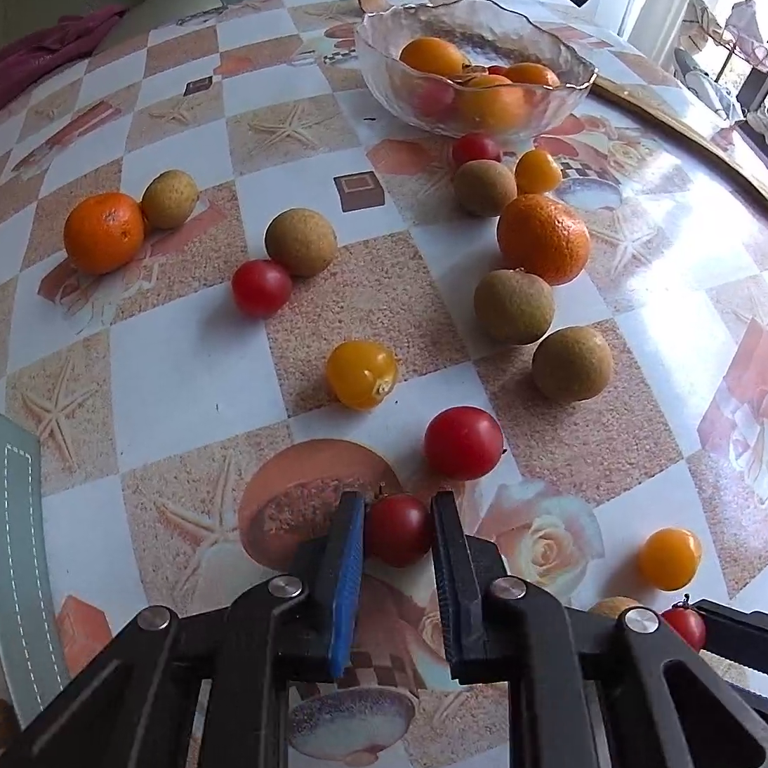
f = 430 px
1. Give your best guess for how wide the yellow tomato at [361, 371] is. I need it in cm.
2.2 centimeters wide.
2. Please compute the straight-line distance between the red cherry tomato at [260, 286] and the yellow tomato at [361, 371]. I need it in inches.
My estimate is 1.9 inches.
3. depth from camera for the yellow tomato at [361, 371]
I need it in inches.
Maybe 5.1 inches.
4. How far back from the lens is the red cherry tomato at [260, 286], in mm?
It's roughly 138 millimeters from the lens.
